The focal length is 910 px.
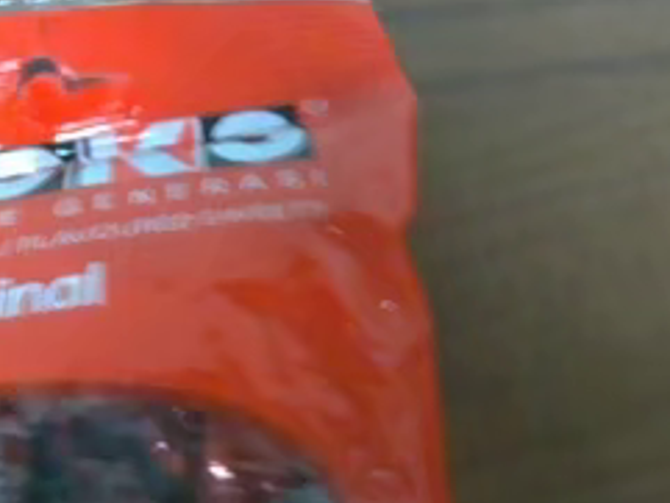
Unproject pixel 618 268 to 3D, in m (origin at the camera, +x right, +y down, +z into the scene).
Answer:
(0.045, 0.003, 0.153)

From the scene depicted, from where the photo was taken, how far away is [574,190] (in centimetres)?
16.1

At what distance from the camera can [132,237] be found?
0.115m

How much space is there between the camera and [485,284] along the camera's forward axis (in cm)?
15.0

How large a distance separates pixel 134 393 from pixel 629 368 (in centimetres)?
8.1

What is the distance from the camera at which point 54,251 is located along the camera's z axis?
0.111 meters

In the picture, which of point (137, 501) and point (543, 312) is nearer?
point (137, 501)

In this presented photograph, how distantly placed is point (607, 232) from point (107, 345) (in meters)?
0.091

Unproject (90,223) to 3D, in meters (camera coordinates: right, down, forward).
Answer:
(-0.032, -0.004, 0.115)

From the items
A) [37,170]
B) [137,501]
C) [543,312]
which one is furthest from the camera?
[543,312]

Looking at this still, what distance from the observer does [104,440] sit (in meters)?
0.095

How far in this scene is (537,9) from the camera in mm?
182

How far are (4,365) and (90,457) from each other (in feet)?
0.050

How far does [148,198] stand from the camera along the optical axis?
0.120 m

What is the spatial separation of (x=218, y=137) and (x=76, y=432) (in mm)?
51

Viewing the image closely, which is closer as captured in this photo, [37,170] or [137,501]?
[137,501]

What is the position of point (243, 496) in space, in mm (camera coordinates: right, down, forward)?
(-10, 27, 96)

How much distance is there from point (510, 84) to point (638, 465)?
0.238ft

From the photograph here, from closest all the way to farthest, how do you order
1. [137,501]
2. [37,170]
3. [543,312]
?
[137,501] → [37,170] → [543,312]

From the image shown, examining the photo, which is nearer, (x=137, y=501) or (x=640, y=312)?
(x=137, y=501)

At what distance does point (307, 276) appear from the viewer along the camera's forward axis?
117mm

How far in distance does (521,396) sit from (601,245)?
3.1 cm

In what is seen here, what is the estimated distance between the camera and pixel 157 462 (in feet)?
0.313
